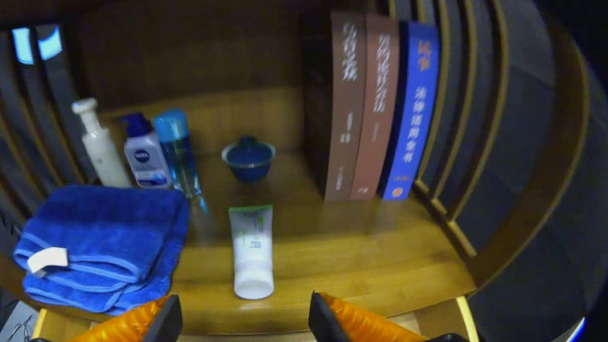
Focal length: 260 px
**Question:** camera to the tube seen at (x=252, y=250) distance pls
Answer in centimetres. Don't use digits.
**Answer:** Twenty-four centimetres.

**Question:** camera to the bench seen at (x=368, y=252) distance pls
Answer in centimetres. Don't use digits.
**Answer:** Twenty-seven centimetres.

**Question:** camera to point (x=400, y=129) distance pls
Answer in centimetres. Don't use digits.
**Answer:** Twenty-nine centimetres.

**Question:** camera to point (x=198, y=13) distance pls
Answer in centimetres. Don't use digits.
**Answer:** Thirty-one centimetres.

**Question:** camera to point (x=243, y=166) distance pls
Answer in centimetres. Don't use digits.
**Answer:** Thirty-four centimetres.

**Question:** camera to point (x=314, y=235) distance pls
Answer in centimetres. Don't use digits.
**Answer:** Twenty-nine centimetres.

